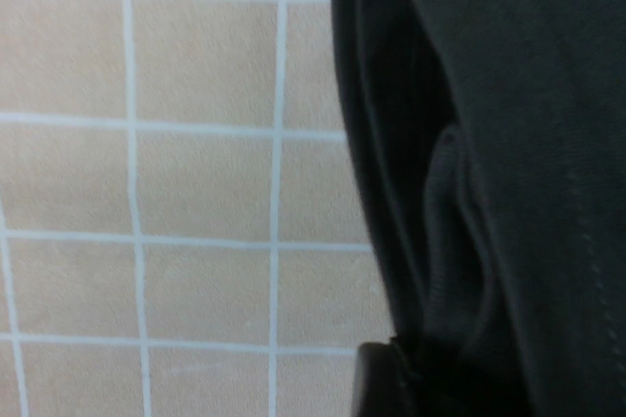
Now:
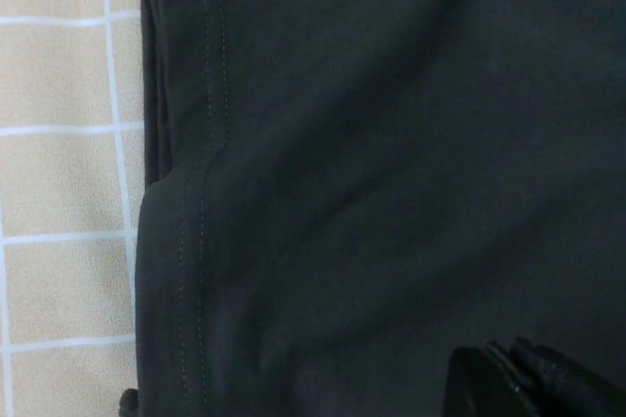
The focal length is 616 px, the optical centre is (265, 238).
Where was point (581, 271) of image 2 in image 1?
out of view
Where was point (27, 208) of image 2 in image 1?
[193, 94]
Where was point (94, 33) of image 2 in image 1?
out of view
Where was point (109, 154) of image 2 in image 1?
[291, 40]
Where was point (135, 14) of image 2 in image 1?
out of view
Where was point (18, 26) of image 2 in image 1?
out of view
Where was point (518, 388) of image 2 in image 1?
on the gripper
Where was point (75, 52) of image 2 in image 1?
out of view
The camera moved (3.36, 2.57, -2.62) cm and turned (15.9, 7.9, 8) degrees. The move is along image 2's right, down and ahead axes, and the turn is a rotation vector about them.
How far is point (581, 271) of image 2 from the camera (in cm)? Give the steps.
Match in image 1: out of view, so can't triangulate
Depth by eye ≈ 23.1 cm
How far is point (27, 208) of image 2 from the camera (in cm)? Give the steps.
Match in image 1: (193, 94)
Lens distortion: small
Corrected for the turn = (193, 94) rotated by (-15.9, -7.9, -8) degrees = (100, 283)
Shift in y = 283 - 208 = 75 px
Pixels from centre = 283 - 238 = 45 px
Depth = (focal length · move down - pixels from centre · move ahead) / shift = (616 · 2.57 - 45 · (-2.62)) / 75 = (1583.12 - (-117.9)) / 75 = 1701.02 / 75 = 22.7 cm
